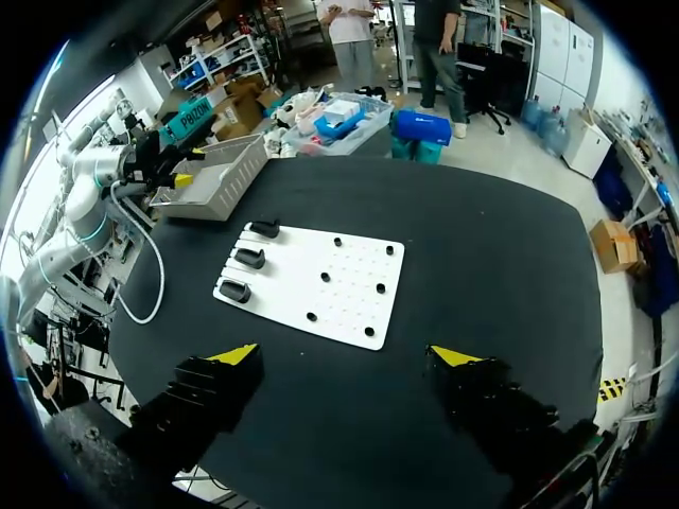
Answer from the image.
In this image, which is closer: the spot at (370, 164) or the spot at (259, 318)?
The spot at (259, 318)
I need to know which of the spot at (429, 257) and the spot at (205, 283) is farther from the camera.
The spot at (205, 283)
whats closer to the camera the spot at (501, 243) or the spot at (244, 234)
The spot at (501, 243)
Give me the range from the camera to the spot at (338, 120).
Around 67.9cm
